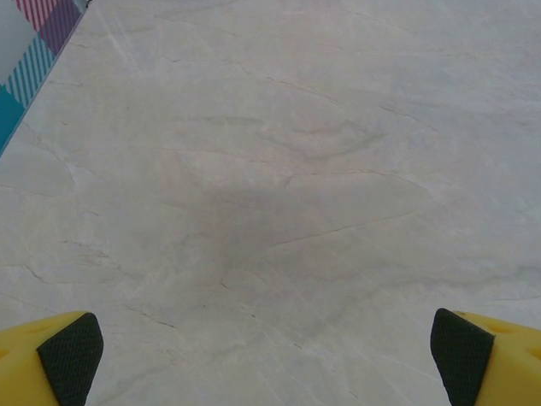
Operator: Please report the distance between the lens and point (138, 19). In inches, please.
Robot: It's 14.4in away.
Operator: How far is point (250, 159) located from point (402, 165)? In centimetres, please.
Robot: About 11.4cm apart.
